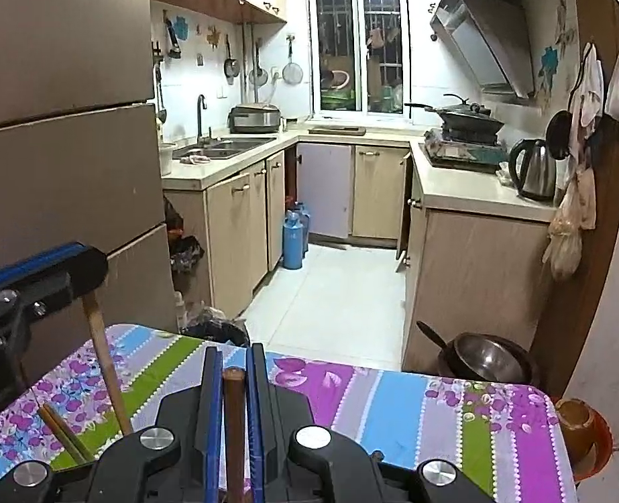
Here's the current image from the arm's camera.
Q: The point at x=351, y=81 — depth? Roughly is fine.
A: 3.1m
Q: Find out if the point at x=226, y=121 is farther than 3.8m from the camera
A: No
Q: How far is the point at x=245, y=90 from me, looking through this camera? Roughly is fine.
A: 3.0m
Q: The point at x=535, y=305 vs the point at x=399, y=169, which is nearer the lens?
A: The point at x=535, y=305
